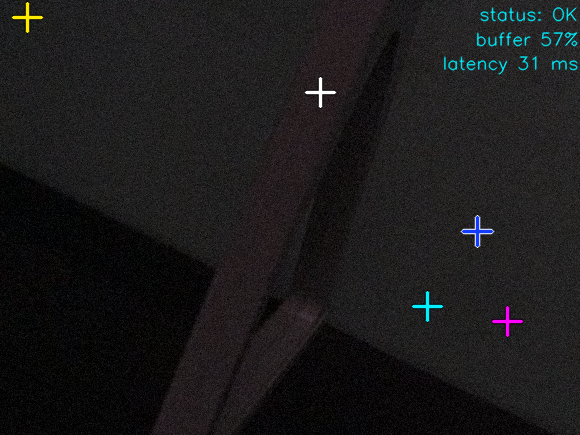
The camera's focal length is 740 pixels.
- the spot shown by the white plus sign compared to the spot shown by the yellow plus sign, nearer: the spot shown by the white plus sign
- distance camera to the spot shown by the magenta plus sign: 41.4 centimeters
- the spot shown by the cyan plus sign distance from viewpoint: 42.9 centimeters
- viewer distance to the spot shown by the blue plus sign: 40.6 centimeters
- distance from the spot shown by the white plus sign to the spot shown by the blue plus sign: 17.8 centimeters
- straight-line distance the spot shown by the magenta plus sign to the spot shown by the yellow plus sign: 34.3 centimeters
